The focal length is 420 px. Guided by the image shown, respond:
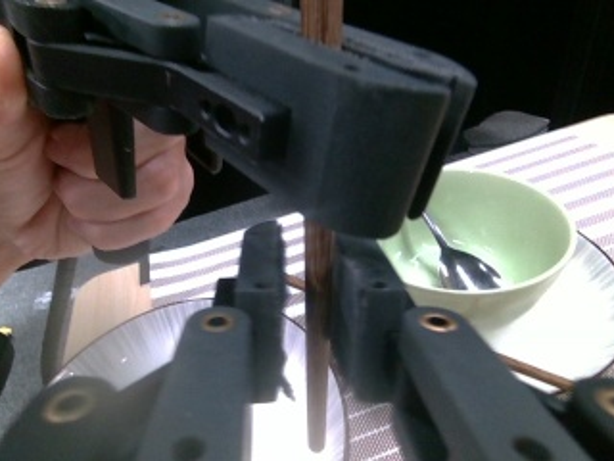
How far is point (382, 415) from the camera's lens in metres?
0.241

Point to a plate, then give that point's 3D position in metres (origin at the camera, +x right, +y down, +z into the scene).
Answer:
[150,354], at (-0.104, 0.082, 0.267)

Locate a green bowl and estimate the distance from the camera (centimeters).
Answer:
(495,231), 29.2 centimeters

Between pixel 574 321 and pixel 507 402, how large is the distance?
23.9cm

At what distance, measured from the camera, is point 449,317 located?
0.293 ft

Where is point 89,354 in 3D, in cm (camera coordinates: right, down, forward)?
(-13.8, 7.9, 25.2)

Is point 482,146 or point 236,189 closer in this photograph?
point 236,189

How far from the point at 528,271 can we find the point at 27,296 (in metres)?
1.575

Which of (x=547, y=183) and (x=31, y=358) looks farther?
(x=31, y=358)

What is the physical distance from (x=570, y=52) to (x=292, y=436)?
154.6 centimetres

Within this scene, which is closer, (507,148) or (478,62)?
(507,148)

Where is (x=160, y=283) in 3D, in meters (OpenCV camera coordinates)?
(-0.129, 0.046, 0.355)

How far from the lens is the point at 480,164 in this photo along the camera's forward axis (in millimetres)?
442

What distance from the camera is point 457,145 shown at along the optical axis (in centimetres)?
166.5

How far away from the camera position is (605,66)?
1283 mm

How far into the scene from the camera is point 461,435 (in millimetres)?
63

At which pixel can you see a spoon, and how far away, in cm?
(451, 260), 28.0 cm

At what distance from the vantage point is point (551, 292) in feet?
0.935

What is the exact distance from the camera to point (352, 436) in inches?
9.18

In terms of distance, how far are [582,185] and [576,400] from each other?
1.252 feet
